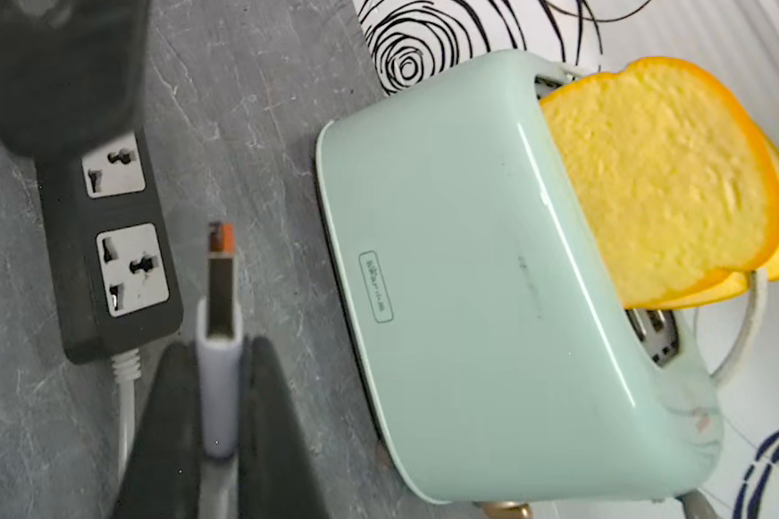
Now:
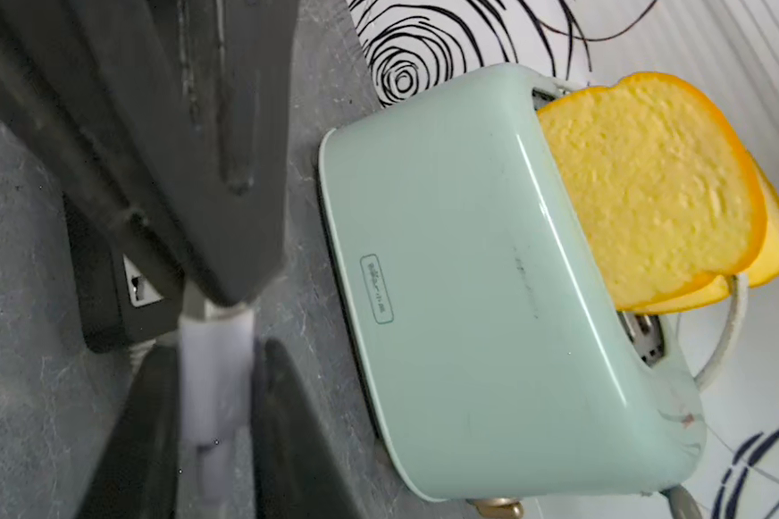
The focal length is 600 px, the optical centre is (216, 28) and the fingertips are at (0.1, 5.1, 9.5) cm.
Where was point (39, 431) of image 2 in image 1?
[15, 447]
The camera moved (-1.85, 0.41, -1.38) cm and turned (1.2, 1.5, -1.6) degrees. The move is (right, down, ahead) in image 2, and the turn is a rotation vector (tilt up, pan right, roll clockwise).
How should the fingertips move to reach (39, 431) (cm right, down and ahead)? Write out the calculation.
In image 1: (15, 447)
Lens distortion: small
With the camera's turn undone = (15, 447) rotated by (-1.2, -1.5, 1.6) degrees = (-18, 464)
Parallax in x = -18 - 39 = -57 px
Pixels from centre = -18 - 216 = -234 px
Depth = (focal length * move right - pixels from centre * move ahead) / parallax = (600 * (-1.85) - (-234) * (-1.38)) / (-57) = (-1110 - 322.92) / (-57) = -1432.92 / (-57) = 25.1 cm
Right of the camera ≈ -7.4 cm
Down from the camera ≈ 15.7 cm
From the fingertips = (right, down, depth) - fingertips = (-7.4, 15.7, 25.1) - (0.1, 5.1, 9.5) = (-7.5, 10.6, 15.6) cm
If I closed now, would that point be between the fingertips? no
